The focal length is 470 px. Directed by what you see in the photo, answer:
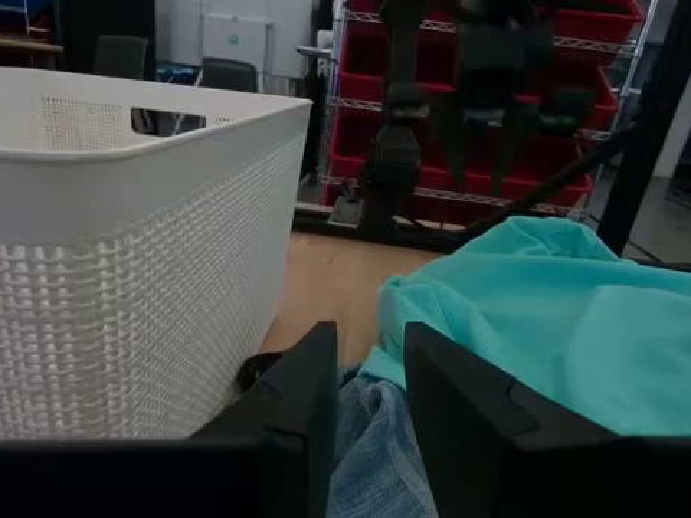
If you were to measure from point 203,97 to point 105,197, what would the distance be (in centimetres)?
36.5

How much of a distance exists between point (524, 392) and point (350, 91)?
80.90 inches

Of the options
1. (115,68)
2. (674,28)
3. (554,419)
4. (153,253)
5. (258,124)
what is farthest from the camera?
(115,68)

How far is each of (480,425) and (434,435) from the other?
21 mm

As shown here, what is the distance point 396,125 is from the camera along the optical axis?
714 mm

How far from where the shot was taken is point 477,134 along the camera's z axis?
0.44 m

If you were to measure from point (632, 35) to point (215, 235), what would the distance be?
7.089ft

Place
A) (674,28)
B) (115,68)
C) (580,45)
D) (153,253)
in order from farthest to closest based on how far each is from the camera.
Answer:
(115,68) > (580,45) > (674,28) > (153,253)

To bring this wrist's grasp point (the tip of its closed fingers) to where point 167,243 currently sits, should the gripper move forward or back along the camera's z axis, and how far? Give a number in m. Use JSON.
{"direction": "forward", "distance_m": 0.047}

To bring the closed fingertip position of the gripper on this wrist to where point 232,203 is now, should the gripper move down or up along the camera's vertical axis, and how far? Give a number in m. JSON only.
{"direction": "up", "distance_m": 0.047}

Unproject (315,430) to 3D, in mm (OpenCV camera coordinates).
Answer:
(-4, 24, 65)

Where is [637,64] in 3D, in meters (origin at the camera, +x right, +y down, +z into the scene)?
(1.222, -0.819, 1.977)

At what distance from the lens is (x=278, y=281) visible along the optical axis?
467mm

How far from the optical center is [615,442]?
0.04 metres

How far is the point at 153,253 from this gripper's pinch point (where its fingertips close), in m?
0.08

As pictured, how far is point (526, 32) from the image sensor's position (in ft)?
1.36

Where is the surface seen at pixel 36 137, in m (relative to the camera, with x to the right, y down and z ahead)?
(-0.303, -0.119, 0.447)

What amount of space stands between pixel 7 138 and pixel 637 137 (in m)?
0.77

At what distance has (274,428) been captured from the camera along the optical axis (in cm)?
6.0

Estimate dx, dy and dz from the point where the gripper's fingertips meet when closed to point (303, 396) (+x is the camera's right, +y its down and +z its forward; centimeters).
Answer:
(-1.4, 0.0, -4.1)

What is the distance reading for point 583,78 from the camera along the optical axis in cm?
197.5

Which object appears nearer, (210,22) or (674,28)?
(674,28)

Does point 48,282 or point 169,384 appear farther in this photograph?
point 169,384

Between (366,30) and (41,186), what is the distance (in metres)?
2.06

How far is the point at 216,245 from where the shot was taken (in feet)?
0.71

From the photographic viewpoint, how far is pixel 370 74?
200.1cm
